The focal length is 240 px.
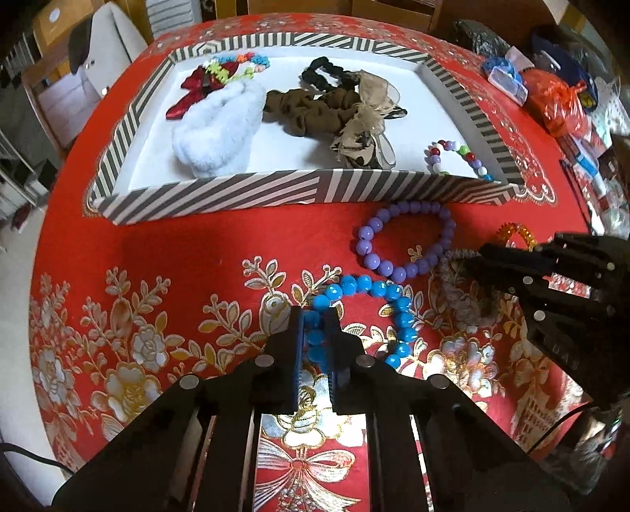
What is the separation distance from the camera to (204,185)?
0.113m

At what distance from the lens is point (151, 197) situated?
0.367ft

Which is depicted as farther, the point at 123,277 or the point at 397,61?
the point at 397,61

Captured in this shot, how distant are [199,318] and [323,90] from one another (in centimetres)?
21.0

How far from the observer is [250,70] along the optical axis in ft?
0.629

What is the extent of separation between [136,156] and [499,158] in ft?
1.042

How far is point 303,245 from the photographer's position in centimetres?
14.2

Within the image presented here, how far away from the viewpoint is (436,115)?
0.203 metres

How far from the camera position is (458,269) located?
0.147m

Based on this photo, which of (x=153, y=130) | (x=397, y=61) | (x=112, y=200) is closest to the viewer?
(x=112, y=200)

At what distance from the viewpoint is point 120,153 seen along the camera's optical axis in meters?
0.127

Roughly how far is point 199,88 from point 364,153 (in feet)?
0.565

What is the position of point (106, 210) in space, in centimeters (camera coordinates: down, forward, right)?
(-3.0, 11.0, -13.0)

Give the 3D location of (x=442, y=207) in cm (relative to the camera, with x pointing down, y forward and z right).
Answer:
(-3.6, 15.6, 9.5)

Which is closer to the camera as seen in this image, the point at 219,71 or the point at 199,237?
the point at 199,237

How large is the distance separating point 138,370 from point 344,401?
123mm

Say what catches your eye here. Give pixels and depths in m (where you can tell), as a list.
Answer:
- striped tray (220, 193): 0.122 m
- blue bead bracelet (393, 303)
- purple bead bracelet (405, 240)
- white fluffy scrunchie (220, 125): 0.109 m

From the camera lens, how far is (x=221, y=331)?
0.122 metres
